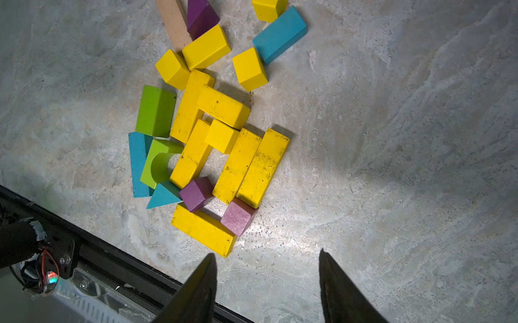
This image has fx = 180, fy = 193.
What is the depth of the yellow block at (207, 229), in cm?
24.4
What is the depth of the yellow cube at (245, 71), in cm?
21.2
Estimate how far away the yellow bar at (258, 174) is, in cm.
21.0
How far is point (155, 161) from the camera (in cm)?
24.7
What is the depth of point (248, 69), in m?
0.215
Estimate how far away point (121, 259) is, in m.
0.294
